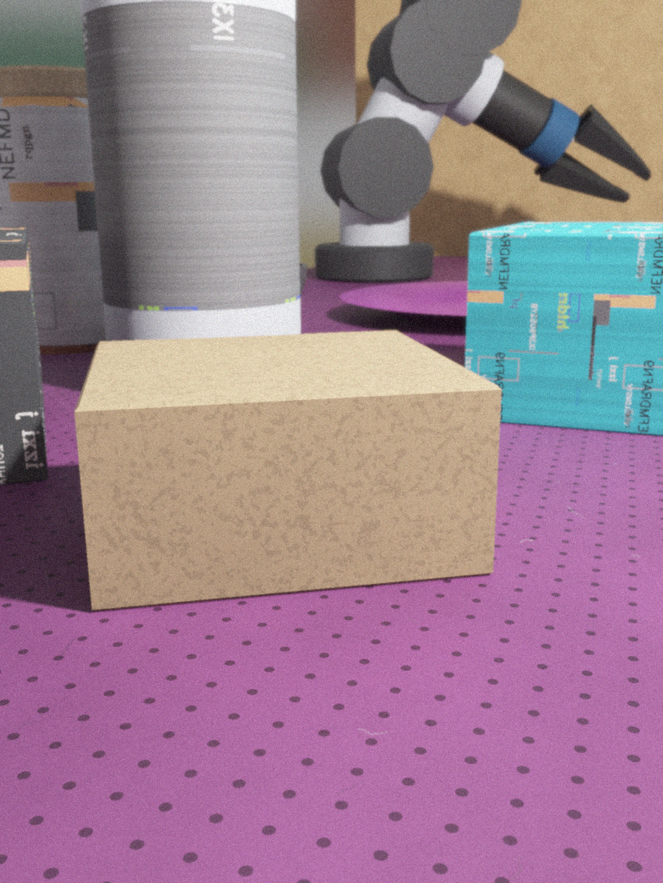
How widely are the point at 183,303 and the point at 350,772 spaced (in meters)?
0.255

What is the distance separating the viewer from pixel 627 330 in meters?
0.314

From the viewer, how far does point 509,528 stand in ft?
0.765

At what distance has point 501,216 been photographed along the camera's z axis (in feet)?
3.949

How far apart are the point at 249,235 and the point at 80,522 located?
16.3 centimetres

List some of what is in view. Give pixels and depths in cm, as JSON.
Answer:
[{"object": "box", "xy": [282, 466], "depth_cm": 18.7}]

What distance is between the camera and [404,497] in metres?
0.194

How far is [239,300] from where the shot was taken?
363 millimetres

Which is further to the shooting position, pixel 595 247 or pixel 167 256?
pixel 167 256

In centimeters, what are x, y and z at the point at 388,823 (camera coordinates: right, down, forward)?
(0.8, 5.4, 12.4)

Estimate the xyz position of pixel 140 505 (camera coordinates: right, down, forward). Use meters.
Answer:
(-0.040, 0.013, 0.183)

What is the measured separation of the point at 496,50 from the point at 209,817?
1.194 meters

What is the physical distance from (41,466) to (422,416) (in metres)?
0.137

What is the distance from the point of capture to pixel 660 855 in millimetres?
118

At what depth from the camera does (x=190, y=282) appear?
0.356m

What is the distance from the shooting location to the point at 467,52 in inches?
32.97

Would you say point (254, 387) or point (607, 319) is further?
point (607, 319)

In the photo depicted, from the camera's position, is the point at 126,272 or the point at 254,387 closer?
the point at 254,387
